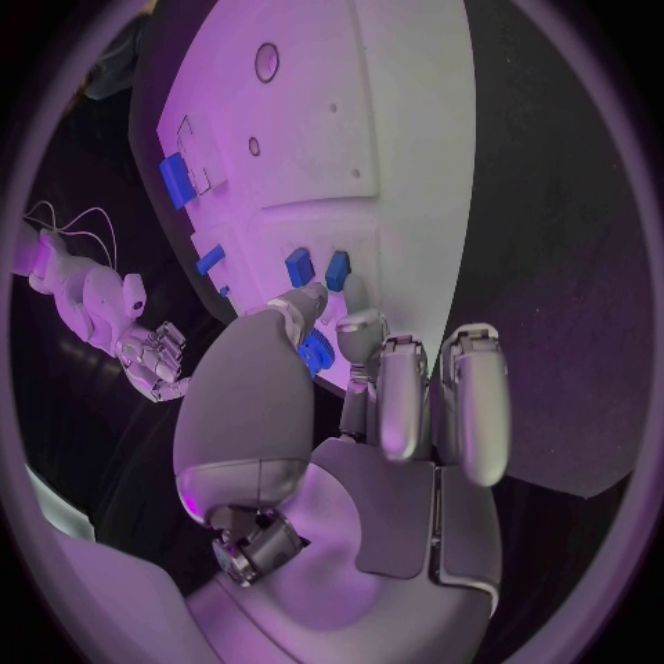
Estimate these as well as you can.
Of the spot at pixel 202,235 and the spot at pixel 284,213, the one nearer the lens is the spot at pixel 284,213.
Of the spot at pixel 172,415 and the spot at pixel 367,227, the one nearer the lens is the spot at pixel 367,227.
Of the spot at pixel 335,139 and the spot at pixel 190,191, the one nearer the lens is the spot at pixel 335,139.
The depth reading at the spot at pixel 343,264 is 0.12 m.
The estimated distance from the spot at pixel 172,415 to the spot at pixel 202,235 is 0.83 m.
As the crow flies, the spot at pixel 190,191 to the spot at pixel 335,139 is 0.22 m.
